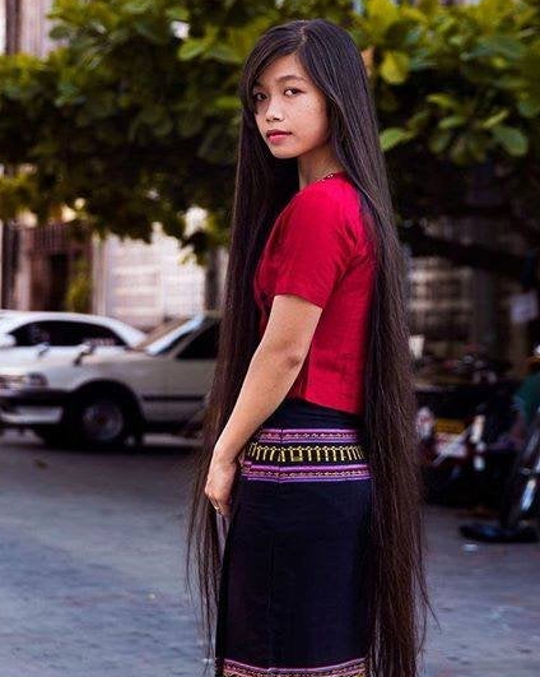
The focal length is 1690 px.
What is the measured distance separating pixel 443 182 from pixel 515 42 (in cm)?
218

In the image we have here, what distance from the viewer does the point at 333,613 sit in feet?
11.1

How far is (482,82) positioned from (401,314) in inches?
277

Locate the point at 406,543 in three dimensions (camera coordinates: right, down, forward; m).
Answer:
(0.28, 0.42, 3.50)

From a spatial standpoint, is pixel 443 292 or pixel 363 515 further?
pixel 443 292

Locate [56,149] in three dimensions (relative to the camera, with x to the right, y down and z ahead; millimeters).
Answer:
(-1642, -1452, 13059)

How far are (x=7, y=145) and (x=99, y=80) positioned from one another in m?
2.33

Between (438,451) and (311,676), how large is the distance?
950 centimetres

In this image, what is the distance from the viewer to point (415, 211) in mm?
13401

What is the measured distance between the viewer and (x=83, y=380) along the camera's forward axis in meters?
17.3

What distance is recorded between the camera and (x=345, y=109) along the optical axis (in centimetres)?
344

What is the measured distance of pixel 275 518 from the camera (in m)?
3.34

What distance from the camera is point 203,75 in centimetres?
1126

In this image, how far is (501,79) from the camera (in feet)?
33.6

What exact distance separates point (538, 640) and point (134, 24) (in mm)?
5661

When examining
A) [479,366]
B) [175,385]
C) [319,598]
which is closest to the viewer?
[319,598]

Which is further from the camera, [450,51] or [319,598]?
[450,51]

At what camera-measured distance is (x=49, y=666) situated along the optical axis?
20.7ft

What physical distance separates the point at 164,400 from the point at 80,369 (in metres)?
0.93

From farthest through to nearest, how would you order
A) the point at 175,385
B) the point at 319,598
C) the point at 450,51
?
the point at 175,385 > the point at 450,51 > the point at 319,598

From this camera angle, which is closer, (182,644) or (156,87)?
(182,644)

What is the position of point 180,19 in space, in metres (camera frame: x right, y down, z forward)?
(-0.59, -2.09, 11.11)

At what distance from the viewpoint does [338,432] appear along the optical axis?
133 inches
